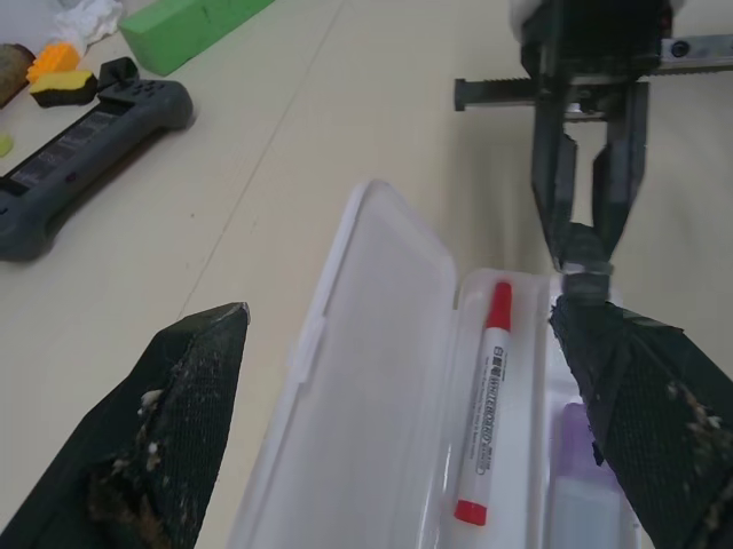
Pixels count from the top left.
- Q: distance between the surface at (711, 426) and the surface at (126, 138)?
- 450 millimetres.
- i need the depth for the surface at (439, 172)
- 334 millimetres.
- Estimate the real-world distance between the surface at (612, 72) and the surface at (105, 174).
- 418 millimetres.
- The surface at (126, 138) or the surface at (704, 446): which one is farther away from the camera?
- The surface at (126, 138).
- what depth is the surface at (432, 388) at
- 239 millimetres.
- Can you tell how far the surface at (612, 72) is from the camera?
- 157 millimetres.
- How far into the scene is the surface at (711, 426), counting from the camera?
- 60 millimetres.
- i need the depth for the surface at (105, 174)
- 415 millimetres.
